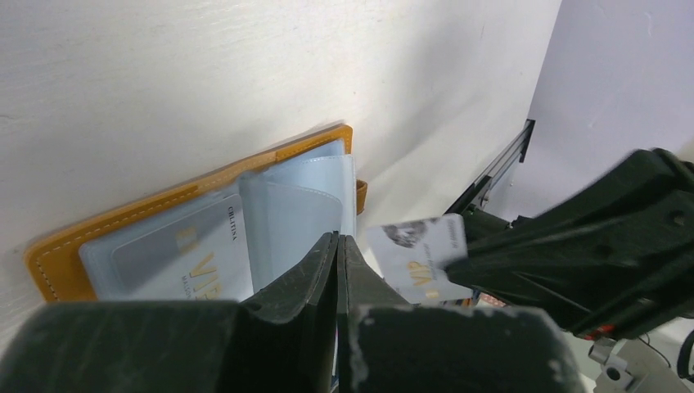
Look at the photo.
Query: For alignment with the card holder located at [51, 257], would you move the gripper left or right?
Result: Left.
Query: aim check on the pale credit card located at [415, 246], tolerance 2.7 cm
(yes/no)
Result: No.
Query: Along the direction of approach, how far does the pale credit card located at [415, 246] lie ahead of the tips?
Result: 0.026 m.
